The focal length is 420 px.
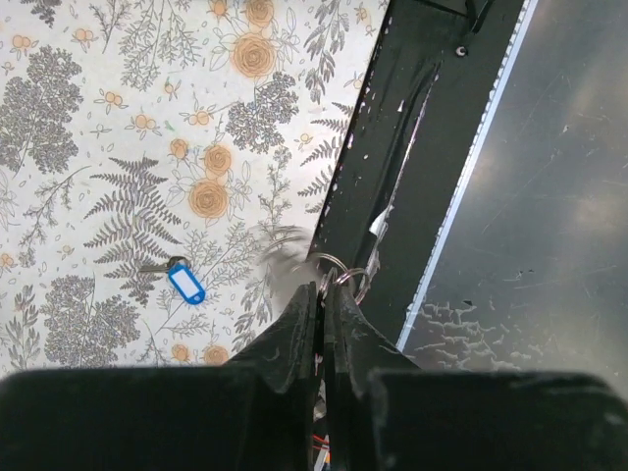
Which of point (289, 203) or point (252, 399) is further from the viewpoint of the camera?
point (289, 203)

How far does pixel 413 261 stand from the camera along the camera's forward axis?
44.2cm

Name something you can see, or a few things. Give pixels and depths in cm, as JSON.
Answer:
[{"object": "black rail", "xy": [406, 147], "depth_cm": 42.2}, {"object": "blue key", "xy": [183, 284], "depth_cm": 44.7}]

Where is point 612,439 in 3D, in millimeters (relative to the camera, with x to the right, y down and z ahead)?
(21, 15, 29)

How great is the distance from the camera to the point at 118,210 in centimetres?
44.2

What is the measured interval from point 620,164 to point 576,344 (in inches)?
7.95

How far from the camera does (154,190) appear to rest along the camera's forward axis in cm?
43.8

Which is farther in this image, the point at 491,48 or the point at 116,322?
the point at 116,322

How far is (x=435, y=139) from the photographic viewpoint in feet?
1.374

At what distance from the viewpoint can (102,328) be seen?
46.7cm

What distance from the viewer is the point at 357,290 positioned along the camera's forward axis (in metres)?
0.448

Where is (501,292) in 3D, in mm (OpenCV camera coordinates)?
(205, 62, 447)

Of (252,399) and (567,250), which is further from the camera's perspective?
(567,250)

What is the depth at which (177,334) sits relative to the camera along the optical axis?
0.466 meters

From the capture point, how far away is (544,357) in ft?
1.510

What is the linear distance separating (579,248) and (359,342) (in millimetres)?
445

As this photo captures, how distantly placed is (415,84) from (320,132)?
105mm

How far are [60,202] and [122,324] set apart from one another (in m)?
0.142
